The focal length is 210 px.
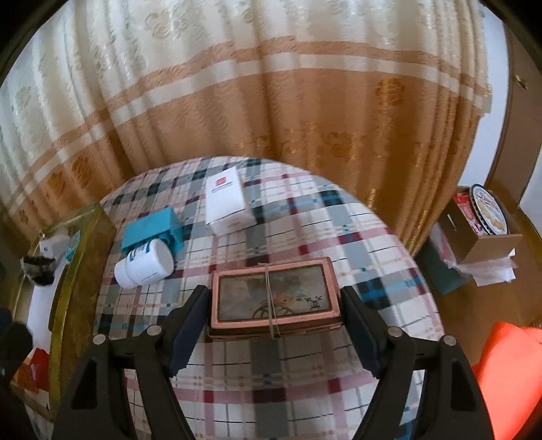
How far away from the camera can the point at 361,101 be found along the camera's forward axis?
347mm

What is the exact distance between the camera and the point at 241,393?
0.343ft

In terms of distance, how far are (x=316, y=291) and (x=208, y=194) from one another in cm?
15.9

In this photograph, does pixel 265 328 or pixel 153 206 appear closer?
pixel 265 328

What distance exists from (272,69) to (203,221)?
27.8 cm

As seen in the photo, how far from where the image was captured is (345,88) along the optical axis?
13.17 inches

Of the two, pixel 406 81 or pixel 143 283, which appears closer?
pixel 143 283

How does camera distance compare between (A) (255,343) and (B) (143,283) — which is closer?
(A) (255,343)

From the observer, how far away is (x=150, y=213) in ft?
0.832

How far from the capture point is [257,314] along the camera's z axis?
0.100 metres

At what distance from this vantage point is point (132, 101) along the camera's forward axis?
26.7cm

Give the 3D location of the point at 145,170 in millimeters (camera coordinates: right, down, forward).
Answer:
(-282, -137, 383)

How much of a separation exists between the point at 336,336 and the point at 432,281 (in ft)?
2.831

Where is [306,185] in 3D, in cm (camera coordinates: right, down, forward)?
(3.7, -5.3, 22.7)

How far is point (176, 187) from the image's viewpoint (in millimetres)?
277

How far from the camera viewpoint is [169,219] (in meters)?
0.190

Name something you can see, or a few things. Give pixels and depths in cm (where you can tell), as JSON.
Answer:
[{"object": "pink-framed tin", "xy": [273, 298], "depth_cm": 10.6}, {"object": "teal box", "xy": [152, 230], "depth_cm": 18.1}, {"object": "plaid tablecloth", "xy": [305, 244], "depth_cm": 17.7}, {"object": "white bottle", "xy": [146, 264], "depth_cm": 15.5}, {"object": "cardboard box", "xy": [488, 244]}, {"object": "white carton", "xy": [227, 202], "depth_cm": 19.7}]

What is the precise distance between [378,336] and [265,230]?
14.6 cm
